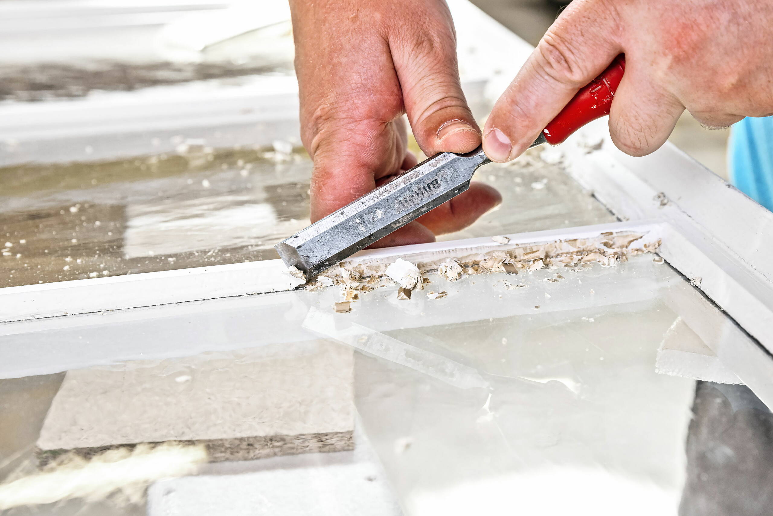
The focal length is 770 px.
<question>What gripper opening do I need for the chisel at (429, 187)? I need it in millimetres.</question>
<answer>25mm</answer>
